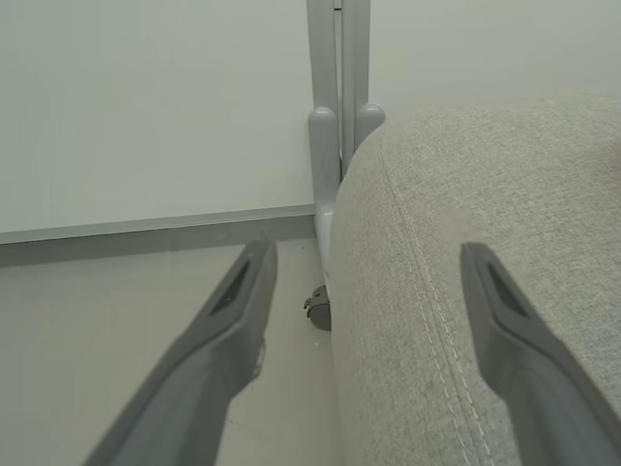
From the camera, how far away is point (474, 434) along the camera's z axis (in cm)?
16.3

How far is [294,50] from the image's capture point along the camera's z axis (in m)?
0.582

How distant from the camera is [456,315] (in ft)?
0.654

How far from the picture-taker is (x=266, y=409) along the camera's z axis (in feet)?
1.755

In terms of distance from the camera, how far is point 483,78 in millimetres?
613

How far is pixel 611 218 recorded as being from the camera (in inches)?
8.10

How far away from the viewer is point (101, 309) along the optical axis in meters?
0.680

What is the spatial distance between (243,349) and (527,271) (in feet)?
0.507

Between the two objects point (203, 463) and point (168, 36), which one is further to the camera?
point (168, 36)

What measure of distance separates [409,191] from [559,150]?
0.092 meters

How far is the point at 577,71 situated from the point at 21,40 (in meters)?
0.721

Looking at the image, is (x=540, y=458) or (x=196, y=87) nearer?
(x=540, y=458)

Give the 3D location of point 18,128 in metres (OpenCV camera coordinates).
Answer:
(-0.378, -0.136, 0.617)

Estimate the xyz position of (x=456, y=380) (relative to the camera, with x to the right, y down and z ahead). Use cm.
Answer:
(5.8, 5.9, 18.0)

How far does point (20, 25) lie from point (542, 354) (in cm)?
65.5

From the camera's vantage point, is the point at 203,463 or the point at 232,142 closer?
the point at 203,463

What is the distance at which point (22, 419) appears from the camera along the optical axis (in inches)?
21.69
